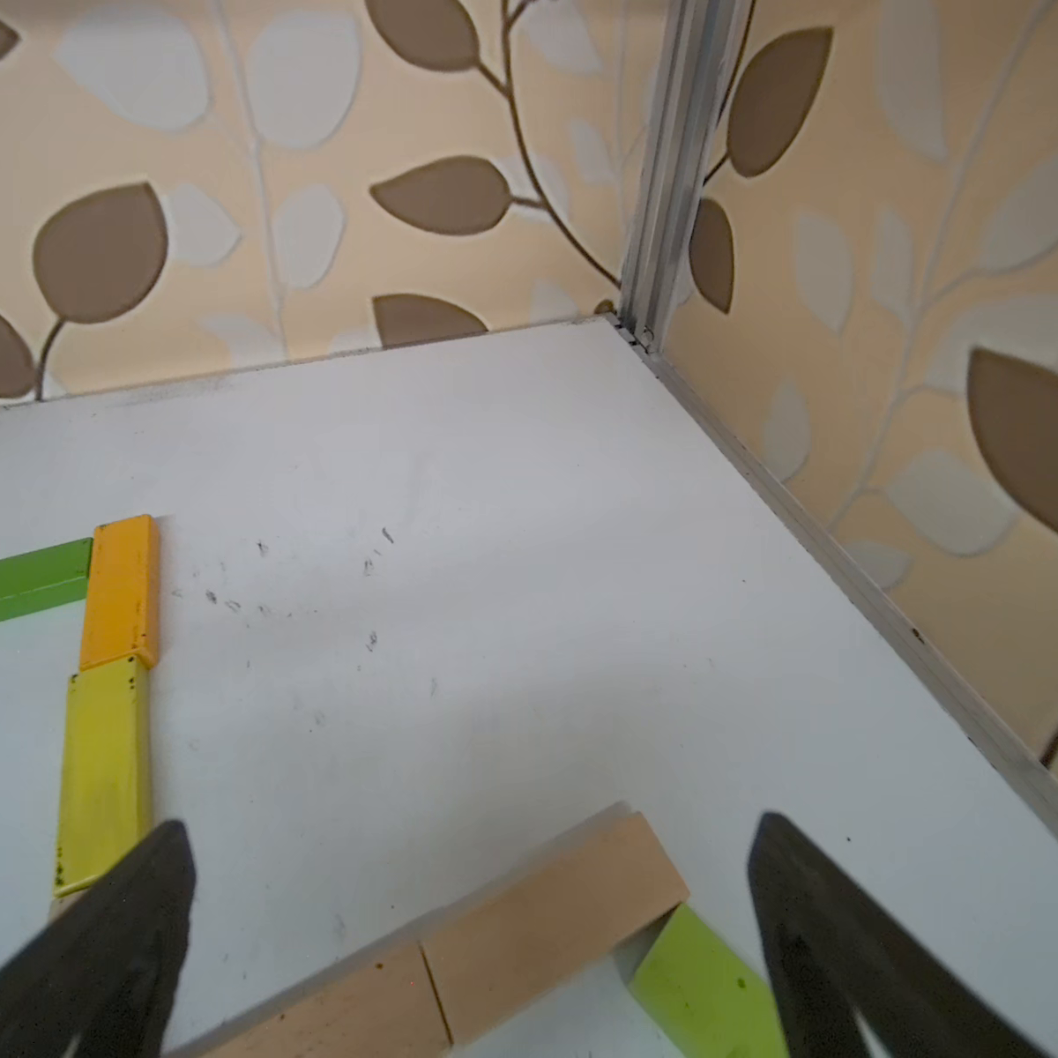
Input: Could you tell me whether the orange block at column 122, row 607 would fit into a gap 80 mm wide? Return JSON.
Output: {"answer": true}
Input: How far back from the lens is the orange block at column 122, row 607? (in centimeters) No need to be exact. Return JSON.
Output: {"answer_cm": 30}
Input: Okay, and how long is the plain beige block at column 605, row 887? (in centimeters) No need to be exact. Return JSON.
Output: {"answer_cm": 9}
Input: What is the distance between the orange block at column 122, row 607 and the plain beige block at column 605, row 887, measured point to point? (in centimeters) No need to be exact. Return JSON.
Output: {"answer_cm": 25}
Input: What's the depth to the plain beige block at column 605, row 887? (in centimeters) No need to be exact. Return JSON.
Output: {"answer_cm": 21}
